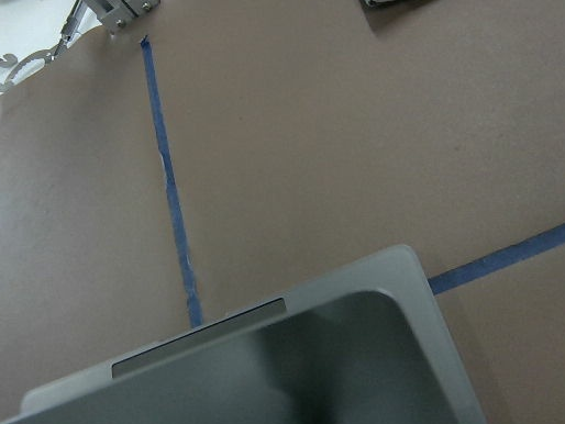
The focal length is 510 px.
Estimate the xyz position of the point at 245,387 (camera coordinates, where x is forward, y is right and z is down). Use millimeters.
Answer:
(184, -13, 63)

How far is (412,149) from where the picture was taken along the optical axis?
334mm

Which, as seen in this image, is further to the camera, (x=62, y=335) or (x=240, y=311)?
(x=62, y=335)

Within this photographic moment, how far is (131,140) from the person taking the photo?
0.452 m

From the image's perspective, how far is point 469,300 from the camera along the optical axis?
282 millimetres

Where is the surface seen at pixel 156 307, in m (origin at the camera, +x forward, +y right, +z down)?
(0.367, -0.092, 0.069)

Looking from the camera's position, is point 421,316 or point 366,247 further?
point 366,247

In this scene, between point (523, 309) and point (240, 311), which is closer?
point (523, 309)

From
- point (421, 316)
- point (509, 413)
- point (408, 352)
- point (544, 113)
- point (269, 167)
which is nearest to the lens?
point (408, 352)

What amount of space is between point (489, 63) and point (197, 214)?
0.229 m

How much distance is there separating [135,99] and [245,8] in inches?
5.20

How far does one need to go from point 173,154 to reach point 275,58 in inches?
4.57

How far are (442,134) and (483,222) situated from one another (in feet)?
0.217

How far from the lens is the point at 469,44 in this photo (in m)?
0.348

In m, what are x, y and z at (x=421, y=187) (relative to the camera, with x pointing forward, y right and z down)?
(0.320, 0.087, -0.015)

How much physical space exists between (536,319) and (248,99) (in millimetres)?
261

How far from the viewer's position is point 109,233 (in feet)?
1.369

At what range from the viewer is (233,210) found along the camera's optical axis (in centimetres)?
37.4

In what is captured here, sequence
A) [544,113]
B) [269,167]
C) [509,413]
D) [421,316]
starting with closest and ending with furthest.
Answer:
1. [509,413]
2. [421,316]
3. [544,113]
4. [269,167]

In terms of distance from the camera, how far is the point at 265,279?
33.9 centimetres

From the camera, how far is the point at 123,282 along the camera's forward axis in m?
0.389

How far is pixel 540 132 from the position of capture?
0.996ft

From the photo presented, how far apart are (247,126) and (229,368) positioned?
0.810 ft
